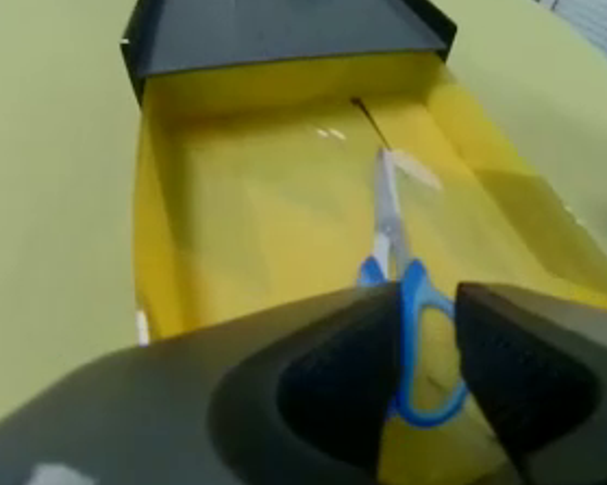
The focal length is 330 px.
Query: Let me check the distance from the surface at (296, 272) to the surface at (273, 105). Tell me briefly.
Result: Best guess: 11.7 cm.
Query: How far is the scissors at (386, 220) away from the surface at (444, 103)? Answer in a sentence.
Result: I'd say 10.0 cm.
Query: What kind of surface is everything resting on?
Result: A plain, pale greenish surface
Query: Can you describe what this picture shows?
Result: A dark gripper reaches over a shallow yellow box with a dark piece at its far end, with a pair of blue-handled scissors between its jaws.
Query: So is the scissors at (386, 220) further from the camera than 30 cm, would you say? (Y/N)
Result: N
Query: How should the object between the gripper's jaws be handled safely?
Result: Hold it by the blue handles and keep the blades closed and pointed away from people.
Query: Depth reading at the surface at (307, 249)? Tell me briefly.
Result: Approximately 18.3 cm.
